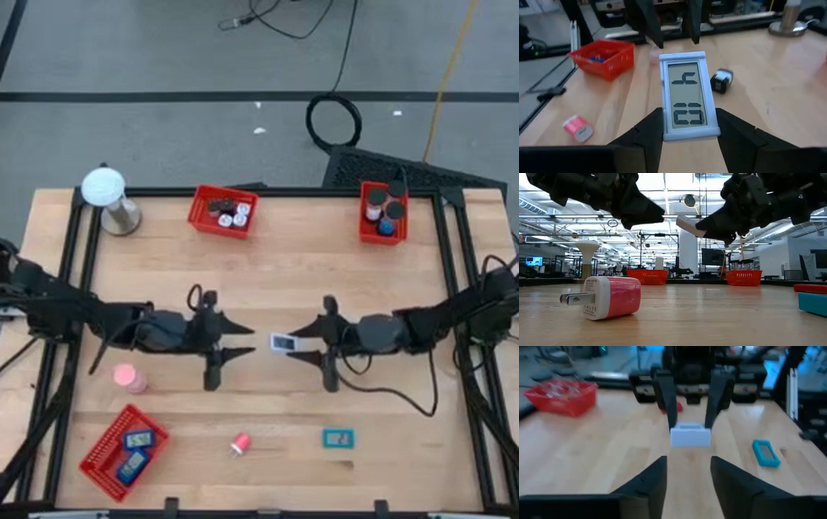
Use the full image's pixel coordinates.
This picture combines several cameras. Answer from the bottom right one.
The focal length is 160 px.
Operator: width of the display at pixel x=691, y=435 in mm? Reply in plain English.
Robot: Around 34 mm, I'd say.
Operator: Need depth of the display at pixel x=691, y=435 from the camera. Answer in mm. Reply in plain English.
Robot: Estimated at 132 mm.
